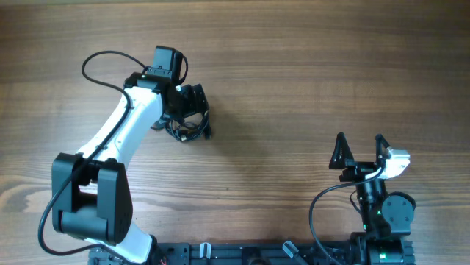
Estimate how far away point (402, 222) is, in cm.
57.9
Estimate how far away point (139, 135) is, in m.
0.541
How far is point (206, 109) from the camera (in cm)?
78.9
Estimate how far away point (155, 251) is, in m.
0.698
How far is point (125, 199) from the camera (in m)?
0.470
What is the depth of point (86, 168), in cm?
46.4
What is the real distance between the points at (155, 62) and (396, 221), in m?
0.534
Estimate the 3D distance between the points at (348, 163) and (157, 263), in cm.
45.7
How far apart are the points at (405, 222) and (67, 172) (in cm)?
54.2
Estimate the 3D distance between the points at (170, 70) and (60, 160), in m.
0.303
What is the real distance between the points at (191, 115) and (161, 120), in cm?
7.0
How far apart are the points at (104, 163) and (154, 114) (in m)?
0.161
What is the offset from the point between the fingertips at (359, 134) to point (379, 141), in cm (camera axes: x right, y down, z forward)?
4.8, 1.7, 1.0
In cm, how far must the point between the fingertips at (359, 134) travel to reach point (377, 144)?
5.3
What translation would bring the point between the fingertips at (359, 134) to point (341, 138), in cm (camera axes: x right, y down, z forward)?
-4.8, 0.8, -2.8
